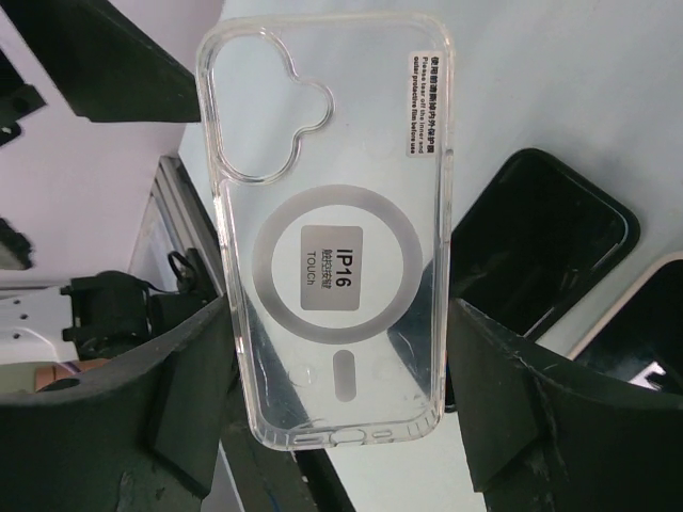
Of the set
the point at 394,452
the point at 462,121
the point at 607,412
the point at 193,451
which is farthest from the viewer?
the point at 394,452

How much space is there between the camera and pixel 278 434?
166 millimetres

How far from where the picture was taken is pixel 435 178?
13.6cm

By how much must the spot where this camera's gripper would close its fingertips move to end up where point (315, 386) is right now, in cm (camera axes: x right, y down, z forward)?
(-1.1, 3.2, 0.9)

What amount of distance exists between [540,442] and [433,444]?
21.1 cm

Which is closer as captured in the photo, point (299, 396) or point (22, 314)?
point (299, 396)

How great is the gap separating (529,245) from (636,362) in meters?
0.071

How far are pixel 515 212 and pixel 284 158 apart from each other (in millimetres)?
143

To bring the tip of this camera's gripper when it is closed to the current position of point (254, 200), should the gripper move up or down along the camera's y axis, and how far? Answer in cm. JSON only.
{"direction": "up", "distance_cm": 3.6}

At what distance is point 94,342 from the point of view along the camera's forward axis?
40.1 centimetres

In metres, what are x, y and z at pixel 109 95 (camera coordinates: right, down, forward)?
(-0.090, -0.062, 0.157)

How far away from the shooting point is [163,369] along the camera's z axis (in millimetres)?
86

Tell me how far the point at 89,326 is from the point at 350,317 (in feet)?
1.177

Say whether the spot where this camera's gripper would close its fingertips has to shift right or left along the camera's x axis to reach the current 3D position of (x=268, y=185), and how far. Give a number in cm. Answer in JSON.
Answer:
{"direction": "left", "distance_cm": 2.4}

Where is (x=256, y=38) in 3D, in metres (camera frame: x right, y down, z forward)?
(-0.026, -0.065, 0.122)

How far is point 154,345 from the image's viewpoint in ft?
0.327

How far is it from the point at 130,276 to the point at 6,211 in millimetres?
328

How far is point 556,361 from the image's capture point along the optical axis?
8.9cm

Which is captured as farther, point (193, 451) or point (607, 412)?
point (193, 451)

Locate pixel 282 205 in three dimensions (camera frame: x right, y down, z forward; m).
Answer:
(-0.021, -0.017, 0.136)

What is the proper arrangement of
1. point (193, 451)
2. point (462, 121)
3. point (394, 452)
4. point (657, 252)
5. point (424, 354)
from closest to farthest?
1. point (193, 451)
2. point (424, 354)
3. point (657, 252)
4. point (462, 121)
5. point (394, 452)

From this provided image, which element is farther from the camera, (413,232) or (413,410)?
(413,410)

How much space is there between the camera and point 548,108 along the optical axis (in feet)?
0.727

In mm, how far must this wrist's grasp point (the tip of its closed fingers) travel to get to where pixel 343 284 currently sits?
9

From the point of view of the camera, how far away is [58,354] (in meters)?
0.392

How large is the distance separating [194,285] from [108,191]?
26.6 centimetres

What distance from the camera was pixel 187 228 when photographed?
0.591m
